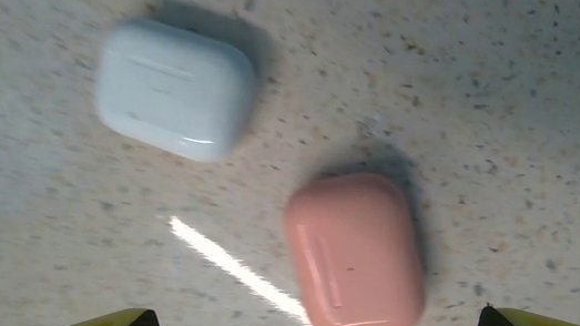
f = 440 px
Q1. If you covered the right half of this photo with your hand, would most of the white case at (175, 90) still be visible?
(A) no
(B) yes
A1. B

Q2. Which way, left or right, is the wrong direction to pan the camera to centre the white case at (175, 90)?
(A) right
(B) left
A2. A

